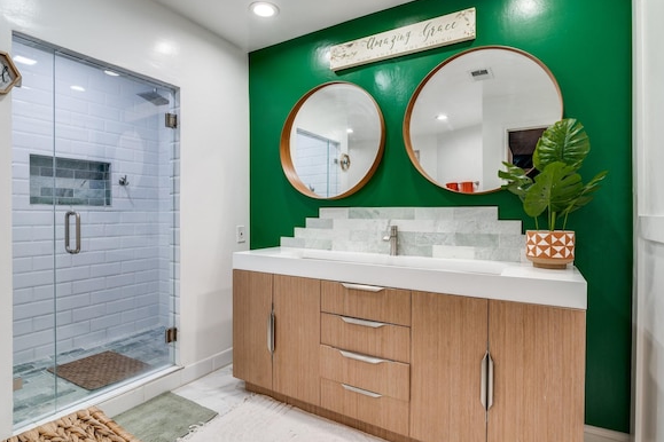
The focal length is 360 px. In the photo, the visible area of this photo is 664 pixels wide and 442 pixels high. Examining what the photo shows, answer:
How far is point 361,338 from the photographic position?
1.80m

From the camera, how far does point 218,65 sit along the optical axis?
2651mm

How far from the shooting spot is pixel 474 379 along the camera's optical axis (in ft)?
4.92

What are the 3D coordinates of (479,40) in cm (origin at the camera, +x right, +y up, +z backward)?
(82, 100, -198)

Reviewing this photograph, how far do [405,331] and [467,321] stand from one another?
0.29 meters

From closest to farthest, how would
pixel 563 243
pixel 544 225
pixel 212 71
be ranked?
1. pixel 563 243
2. pixel 544 225
3. pixel 212 71

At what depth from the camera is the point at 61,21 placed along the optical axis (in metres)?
1.81

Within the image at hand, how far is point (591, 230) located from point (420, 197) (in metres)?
0.87

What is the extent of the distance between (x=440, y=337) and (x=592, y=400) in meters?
0.88

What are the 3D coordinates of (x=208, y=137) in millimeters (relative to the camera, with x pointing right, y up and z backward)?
(-886, 595, -2574)

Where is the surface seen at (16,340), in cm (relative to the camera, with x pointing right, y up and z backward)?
(-155, -59, -178)

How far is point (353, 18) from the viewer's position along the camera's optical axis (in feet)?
7.84

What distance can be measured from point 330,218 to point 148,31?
5.34 ft

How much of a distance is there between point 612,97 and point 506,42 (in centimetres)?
59

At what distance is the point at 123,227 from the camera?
228 centimetres

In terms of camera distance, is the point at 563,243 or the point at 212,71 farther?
the point at 212,71

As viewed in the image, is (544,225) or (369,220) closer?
(544,225)

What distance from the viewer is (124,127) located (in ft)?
7.38

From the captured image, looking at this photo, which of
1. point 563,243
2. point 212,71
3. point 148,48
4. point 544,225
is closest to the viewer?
point 563,243

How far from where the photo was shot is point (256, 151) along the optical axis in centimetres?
288

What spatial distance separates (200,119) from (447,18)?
172 centimetres

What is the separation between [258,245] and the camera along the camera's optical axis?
9.48 feet

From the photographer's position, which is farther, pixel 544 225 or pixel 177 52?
pixel 177 52
